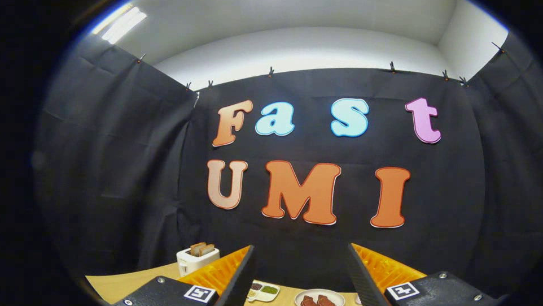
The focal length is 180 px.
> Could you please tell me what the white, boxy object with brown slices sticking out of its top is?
It is a toaster.
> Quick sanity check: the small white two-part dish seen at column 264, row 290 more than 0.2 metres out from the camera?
Yes.
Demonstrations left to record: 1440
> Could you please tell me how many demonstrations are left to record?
There are 1440 demonstrations left to record.
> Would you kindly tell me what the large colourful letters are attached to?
The letters are on the black cloth hanging behind the table.
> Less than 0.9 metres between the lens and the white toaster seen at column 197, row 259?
Yes.
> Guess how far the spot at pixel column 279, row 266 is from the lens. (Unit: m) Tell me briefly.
Maybe 0.712 metres.
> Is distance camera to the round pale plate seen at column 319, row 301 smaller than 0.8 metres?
Yes.
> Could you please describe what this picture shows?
A fisheye view shows two orange-padded gripper fingers in front of a table with a white toaster, a divided dish and a plate of brown food, with colourful letters reading "Fast UMI" on a black curtain behind.
